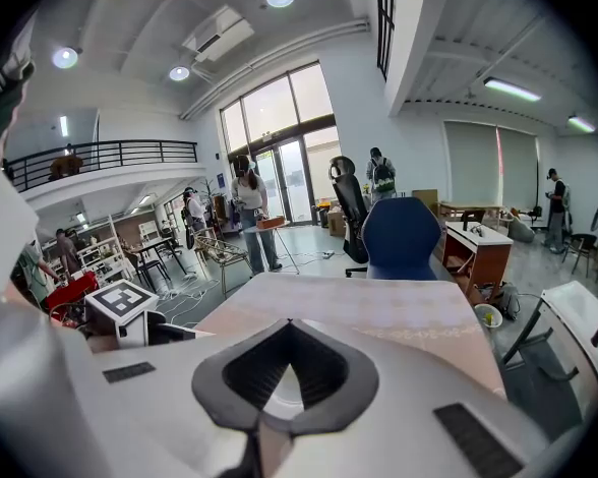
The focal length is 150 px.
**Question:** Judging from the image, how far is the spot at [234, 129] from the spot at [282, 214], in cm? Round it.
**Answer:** 309 centimeters

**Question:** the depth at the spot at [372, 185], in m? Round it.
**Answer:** 2.33 meters

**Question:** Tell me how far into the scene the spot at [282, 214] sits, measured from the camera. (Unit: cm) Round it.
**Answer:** 432 centimeters

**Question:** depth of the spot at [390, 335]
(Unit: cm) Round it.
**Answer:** 23 centimeters

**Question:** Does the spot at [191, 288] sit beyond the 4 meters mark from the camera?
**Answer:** no

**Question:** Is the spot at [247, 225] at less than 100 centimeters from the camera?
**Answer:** no

